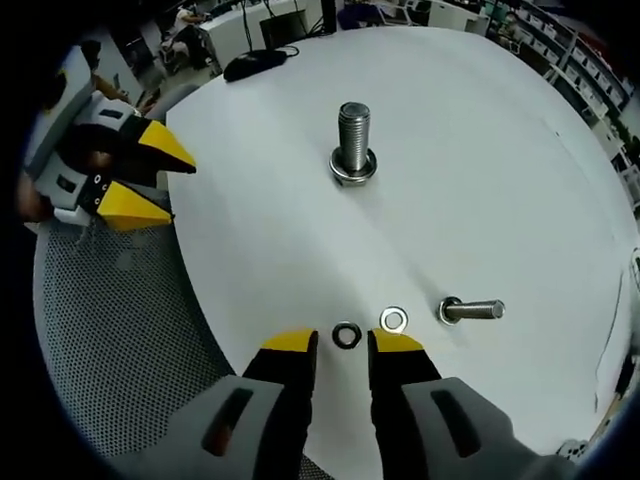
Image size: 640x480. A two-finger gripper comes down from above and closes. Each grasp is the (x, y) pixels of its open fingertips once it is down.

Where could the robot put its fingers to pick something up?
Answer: [[321, 144], [386, 142]]

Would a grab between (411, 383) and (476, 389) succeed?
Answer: No

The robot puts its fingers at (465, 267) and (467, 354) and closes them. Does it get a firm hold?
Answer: Yes

